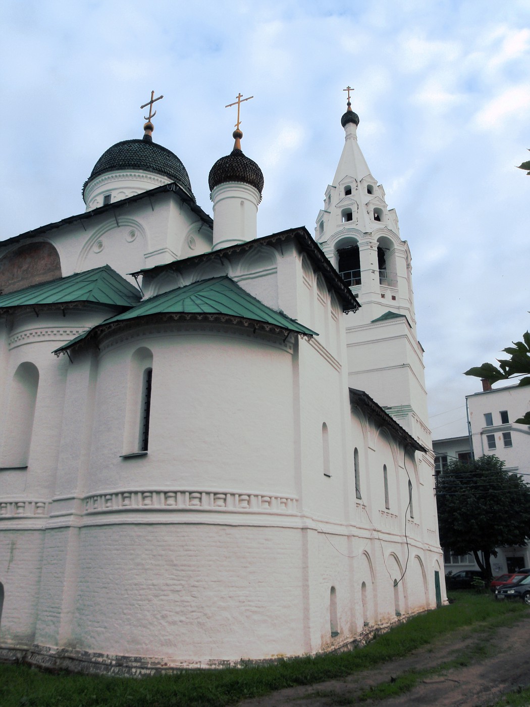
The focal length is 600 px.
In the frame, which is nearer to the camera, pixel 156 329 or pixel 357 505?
pixel 156 329

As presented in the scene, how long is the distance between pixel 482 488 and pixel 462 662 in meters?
22.0

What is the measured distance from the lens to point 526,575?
2258 centimetres

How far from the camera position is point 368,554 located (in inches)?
574

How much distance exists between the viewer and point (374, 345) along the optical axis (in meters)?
23.0

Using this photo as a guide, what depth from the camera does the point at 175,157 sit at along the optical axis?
2052cm

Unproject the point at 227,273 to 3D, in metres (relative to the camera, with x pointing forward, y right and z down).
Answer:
(13.63, -0.85, -1.81)

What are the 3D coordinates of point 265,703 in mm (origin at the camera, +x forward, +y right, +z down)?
(7984, 3, 4627)

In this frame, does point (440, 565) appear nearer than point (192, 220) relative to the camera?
No

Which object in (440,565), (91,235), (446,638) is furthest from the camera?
(440,565)

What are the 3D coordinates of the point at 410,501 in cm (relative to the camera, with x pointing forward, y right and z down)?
(2077, 501, 508)

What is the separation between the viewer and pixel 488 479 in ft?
102

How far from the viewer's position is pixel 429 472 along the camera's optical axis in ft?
80.4

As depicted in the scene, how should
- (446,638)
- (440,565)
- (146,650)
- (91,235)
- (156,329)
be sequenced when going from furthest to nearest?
(440,565), (91,235), (446,638), (156,329), (146,650)

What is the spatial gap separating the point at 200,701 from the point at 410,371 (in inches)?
641

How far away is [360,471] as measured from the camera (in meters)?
15.5

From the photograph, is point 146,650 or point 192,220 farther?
point 192,220

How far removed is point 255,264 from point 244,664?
783 centimetres

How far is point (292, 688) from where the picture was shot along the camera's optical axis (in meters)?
8.67

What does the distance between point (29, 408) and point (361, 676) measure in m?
8.75

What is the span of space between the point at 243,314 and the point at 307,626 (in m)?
5.61

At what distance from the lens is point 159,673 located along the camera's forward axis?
29.9 feet

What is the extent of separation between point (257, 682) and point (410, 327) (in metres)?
16.8
